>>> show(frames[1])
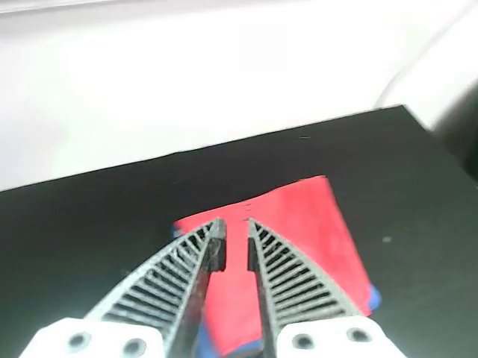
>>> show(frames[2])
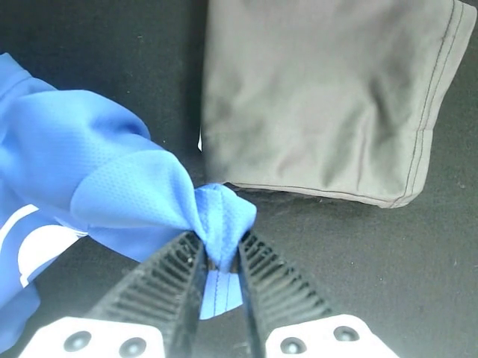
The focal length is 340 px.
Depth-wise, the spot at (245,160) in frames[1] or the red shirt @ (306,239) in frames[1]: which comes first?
The red shirt @ (306,239) in frames[1]
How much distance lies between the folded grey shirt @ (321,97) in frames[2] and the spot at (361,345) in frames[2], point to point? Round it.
9 in
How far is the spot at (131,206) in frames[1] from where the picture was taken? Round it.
19 in
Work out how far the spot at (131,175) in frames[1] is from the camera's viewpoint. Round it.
20 in
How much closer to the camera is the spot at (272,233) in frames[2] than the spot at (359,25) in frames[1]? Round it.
7 in
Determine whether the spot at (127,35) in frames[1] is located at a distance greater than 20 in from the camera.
No
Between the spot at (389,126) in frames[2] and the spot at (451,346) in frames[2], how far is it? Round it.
8 in
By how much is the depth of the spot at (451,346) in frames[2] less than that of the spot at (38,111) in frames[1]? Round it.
4 in
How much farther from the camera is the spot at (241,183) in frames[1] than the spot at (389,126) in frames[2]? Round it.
9 in
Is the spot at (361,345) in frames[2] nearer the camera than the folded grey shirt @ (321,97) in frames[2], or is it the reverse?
The spot at (361,345) in frames[2]
